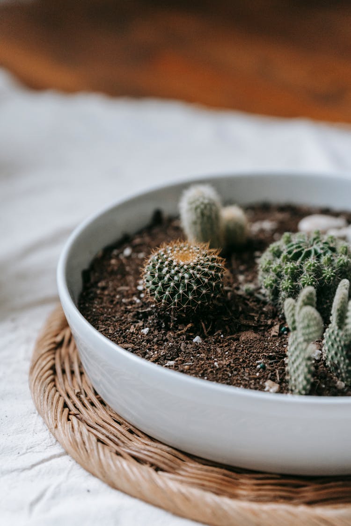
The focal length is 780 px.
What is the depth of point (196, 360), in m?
0.428
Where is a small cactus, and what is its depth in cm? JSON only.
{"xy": [302, 339], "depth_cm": 38.1}
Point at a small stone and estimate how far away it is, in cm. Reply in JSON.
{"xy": [321, 223], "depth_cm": 54.7}
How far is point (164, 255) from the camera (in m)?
0.456
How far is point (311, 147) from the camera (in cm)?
74.4
